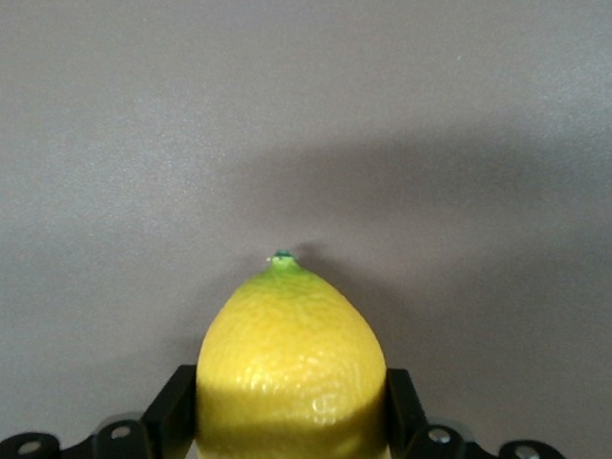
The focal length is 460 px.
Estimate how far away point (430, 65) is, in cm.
17.1
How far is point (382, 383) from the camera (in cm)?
14.3
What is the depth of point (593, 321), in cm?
18.2
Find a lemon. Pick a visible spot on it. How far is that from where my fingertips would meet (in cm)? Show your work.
Where the fingertips would meet: pixel (292, 401), depth ≈ 16.4 cm
Lemon: pixel (290, 383), depth ≈ 12.3 cm
Ahead = object depth - fingertip depth = 12.3 - 16.4 = -4.1 cm
Right of the fingertips ≈ 0.2 cm
Down from the fingertips ≈ -2.1 cm
Total distance = √(ahead² + right² + down²) = √((-4.1)² + 0.2² + (-2.1)²) = 4.6 cm
